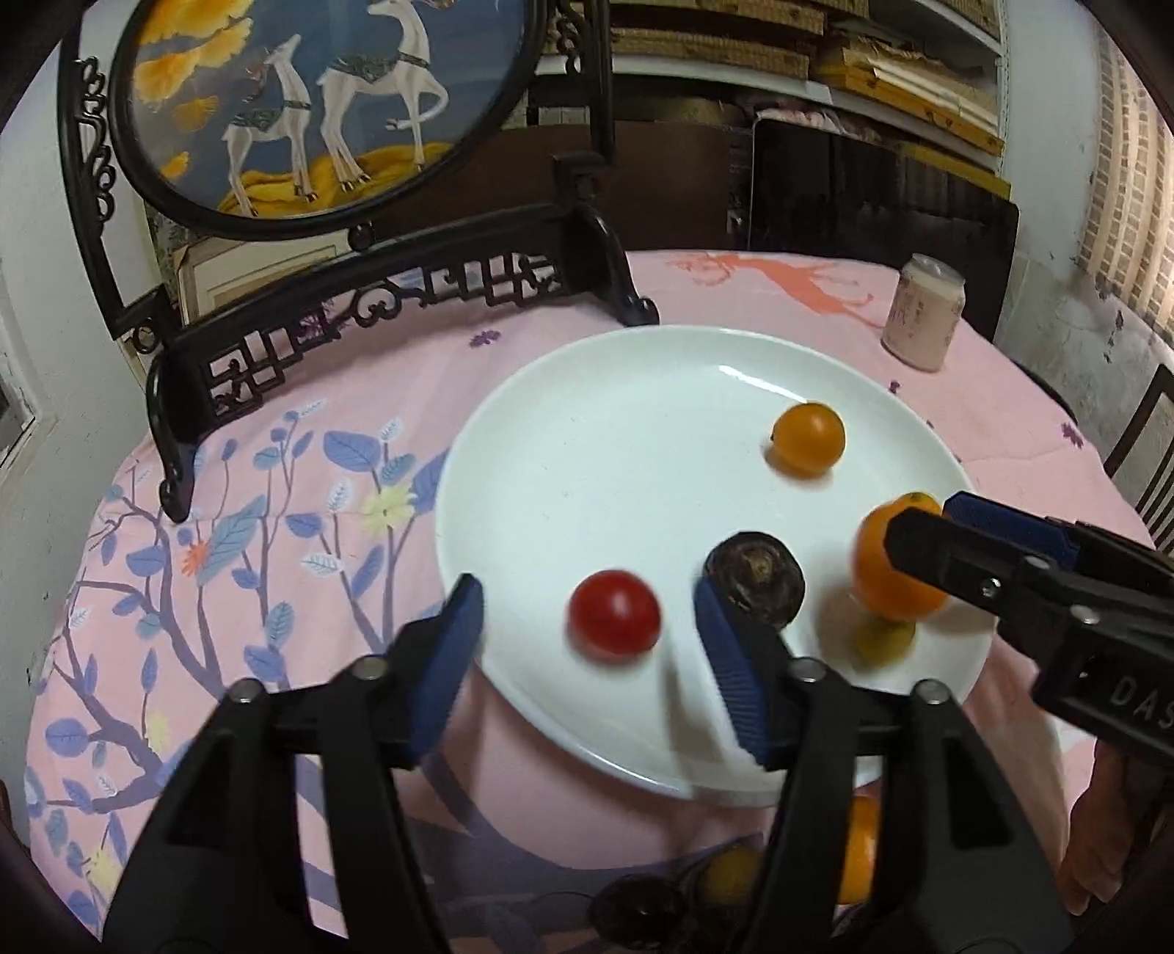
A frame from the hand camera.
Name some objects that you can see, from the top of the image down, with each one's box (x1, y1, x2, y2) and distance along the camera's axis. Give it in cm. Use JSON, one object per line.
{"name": "black wooden decorative frame", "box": [58, 0, 658, 522], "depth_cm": 23.9}
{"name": "beige can", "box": [882, 254, 966, 372], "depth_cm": 27.2}
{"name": "white plate", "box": [436, 326, 992, 805], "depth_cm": 23.1}
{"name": "small orange tomato", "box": [771, 402, 846, 477], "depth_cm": 20.0}
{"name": "dried shiitake mushroom", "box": [704, 531, 806, 630], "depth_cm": 15.3}
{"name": "red cherry tomato", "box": [569, 569, 661, 658], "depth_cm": 14.1}

